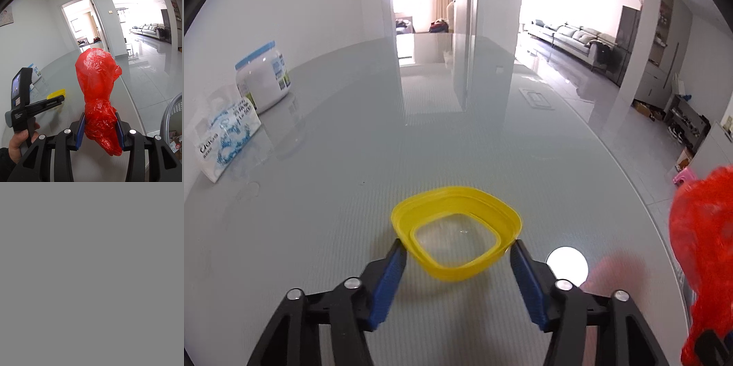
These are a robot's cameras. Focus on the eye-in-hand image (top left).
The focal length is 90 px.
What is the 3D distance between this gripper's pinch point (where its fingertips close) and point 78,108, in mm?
121

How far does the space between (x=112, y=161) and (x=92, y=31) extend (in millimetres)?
6129

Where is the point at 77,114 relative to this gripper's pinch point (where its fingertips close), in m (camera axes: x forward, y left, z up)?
(0.094, 0.049, -0.018)

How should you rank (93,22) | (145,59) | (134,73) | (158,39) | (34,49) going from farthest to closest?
(93,22)
(158,39)
(145,59)
(134,73)
(34,49)

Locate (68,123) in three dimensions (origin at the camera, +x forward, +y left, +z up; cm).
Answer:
(20.9, 6.2, -8.5)

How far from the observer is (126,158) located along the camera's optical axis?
4.06 inches

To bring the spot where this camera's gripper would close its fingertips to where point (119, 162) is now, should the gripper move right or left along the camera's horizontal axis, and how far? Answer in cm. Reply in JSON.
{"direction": "right", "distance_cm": 3.1}

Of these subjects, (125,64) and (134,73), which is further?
(125,64)

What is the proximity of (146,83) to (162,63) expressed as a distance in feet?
2.913

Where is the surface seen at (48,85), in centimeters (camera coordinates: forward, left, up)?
(46.3, 25.3, 3.6)

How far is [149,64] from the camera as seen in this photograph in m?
1.508

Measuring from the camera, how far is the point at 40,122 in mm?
252

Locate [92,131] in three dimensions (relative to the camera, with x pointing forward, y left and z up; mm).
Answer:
(96, -2, -48)

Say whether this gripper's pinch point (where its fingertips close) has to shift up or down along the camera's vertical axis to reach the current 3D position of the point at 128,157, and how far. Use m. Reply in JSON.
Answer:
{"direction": "down", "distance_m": 0.069}

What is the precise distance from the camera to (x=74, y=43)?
198.2 cm

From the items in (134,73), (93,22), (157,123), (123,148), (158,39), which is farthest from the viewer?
(93,22)

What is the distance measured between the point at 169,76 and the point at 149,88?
0.590m

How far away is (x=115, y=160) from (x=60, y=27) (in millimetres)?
2441

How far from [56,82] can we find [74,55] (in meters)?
0.419

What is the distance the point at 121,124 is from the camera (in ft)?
0.277

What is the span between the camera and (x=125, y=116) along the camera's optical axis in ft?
0.547

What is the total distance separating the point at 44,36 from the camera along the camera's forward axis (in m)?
1.229

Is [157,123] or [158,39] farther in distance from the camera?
[158,39]

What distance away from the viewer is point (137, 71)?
58.54 inches

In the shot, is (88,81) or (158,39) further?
(158,39)

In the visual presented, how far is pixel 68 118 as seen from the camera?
0.733 feet

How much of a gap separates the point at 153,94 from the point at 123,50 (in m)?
1.582
